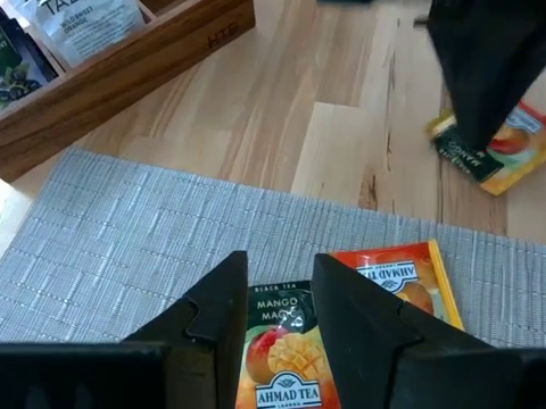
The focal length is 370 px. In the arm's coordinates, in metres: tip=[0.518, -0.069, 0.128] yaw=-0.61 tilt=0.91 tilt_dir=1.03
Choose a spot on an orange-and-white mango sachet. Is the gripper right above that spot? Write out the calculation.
Orange-and-white mango sachet: pixel (280, 358)
Where the gripper would land: (291, 346)
Gap right in the image ≈ -0.006 m
Gap up in the image ≈ -0.005 m
Image right, in the arm's axes = (cos(yaw), sin(yaw)) = (cos(-0.61), sin(-0.61)) = (0.820, -0.573)
Image up, in the arm's axes = (-sin(yaw), cos(yaw)) = (0.573, 0.820)
Move = gap right × image right + gap up × image up = -0.006 × (0.820, -0.573) + (-0.005) × (0.573, 0.820) = (-0.008, -0.001) m
Target = tip + move = (0.518, -0.069) + (-0.008, -0.001) = (0.510, -0.070) m
Distance to move = √((-0.008)² + (-0.001)²) = 0.008 m
Lined up (within 0.02 m)? 0.008 < 0.02, so yes
